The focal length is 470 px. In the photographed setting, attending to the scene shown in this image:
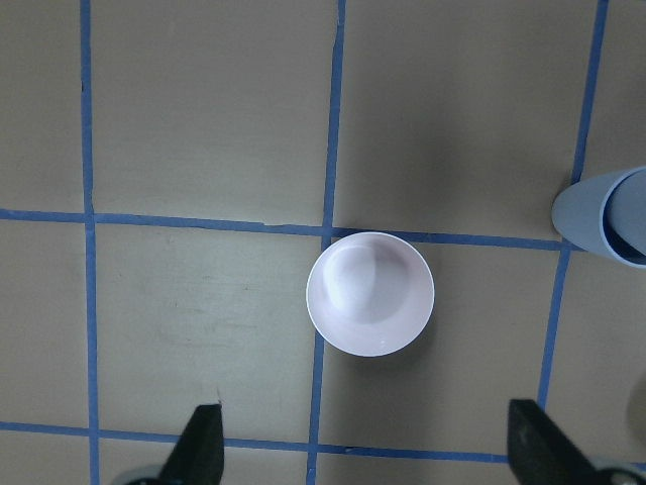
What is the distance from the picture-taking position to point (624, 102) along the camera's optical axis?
1.459 feet

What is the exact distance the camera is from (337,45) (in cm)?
44.1

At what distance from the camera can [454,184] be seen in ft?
1.512

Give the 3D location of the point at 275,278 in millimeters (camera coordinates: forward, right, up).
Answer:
(480, -52, -35)

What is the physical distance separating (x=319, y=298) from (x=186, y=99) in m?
0.232

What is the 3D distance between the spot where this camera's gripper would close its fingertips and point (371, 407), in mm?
363

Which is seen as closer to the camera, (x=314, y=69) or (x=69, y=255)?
(x=314, y=69)

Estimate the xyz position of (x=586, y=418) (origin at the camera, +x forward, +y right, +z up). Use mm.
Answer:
(500, 280, -187)

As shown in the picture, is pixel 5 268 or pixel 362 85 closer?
pixel 362 85

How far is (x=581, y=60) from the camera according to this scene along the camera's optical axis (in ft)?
1.440

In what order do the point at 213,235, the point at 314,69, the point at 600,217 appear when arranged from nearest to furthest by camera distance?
the point at 600,217
the point at 314,69
the point at 213,235

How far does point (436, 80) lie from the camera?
445 mm

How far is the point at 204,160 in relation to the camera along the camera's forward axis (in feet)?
1.513

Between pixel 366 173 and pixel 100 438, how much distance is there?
0.407m

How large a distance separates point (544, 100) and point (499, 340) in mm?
241

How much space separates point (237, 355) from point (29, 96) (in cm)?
32.8

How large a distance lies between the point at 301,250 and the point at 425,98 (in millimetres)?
190

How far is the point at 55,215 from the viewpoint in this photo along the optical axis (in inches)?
18.63

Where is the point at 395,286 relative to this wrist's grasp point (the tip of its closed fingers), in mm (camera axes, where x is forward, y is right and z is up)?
(314, 58, 15)

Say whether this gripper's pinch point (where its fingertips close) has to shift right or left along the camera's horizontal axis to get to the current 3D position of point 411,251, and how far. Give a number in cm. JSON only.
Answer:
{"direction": "right", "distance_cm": 6.7}

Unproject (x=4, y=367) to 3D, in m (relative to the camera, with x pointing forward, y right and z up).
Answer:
(0.501, -0.346, -0.132)

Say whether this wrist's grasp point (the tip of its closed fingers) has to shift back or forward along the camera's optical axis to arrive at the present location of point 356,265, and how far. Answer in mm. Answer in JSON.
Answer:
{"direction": "forward", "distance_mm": 312}

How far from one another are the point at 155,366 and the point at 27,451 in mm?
182

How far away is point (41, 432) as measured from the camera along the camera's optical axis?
20.21 inches

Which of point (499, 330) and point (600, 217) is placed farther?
point (499, 330)

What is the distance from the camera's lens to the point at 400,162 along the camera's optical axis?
18.04 inches

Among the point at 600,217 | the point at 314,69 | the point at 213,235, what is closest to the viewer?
the point at 600,217
